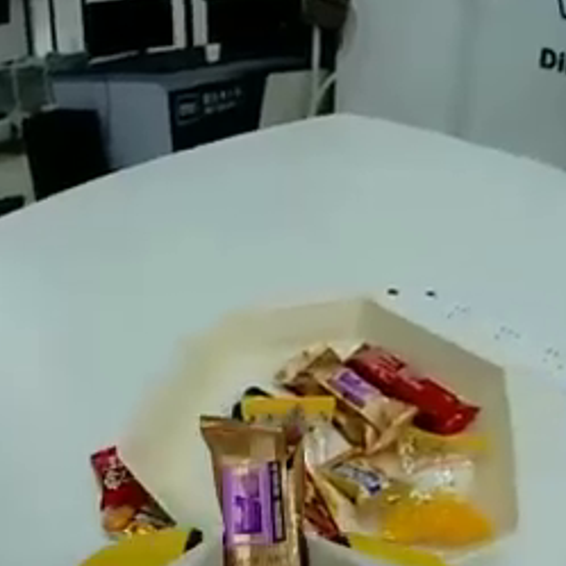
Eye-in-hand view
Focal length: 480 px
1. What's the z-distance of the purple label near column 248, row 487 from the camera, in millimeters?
approx. 139 millimeters
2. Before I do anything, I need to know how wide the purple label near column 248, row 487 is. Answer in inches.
approx. 0.7 inches
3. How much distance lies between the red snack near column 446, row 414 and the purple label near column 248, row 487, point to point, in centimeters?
approx. 16.4 centimeters
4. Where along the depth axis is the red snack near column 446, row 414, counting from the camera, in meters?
approx. 0.260 meters
